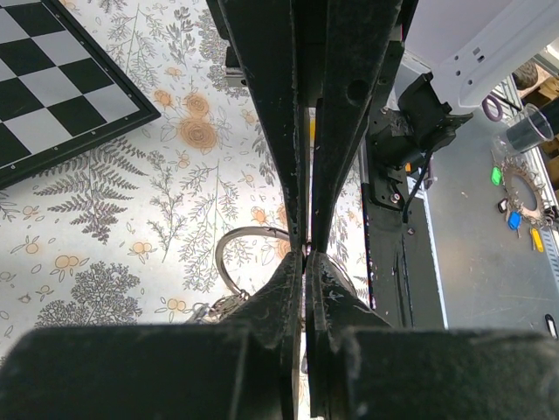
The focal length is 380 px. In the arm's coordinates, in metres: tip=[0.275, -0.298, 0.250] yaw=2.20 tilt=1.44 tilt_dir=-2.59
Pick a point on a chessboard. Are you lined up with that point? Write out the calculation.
Chessboard: pixel (41, 100)
Where the gripper would land if it went straight down: (176, 356)
Offset right in the image ≈ -0.164 m
Offset up in the image ≈ 0.198 m
Image right, in the arm's axes = (cos(yaw), sin(yaw)) = (cos(2.20), sin(2.20)) = (-0.589, 0.808)
Image up, in the arm's axes = (-sin(yaw), cos(yaw)) = (-0.808, -0.589)
Move = offset right · image right + offset up · image up = -0.164 · (-0.589, 0.808) + 0.198 · (-0.808, -0.589) = (-0.063, -0.249) m
Target = tip + move = (0.275, -0.298) + (-0.063, -0.249) = (0.212, -0.547) m
Length of the move = √((-0.063)² + (-0.249)²) = 0.257 m
Lined up (within 0.02 m)? 0.257 ≥ 0.02, so no
